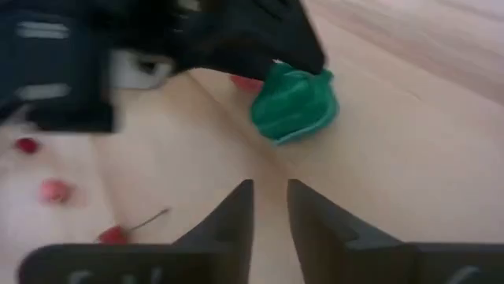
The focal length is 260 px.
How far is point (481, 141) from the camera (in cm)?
13.6
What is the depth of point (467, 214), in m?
0.13
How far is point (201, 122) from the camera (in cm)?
22.9
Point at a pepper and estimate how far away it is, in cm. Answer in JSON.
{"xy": [295, 102], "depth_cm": 15.7}
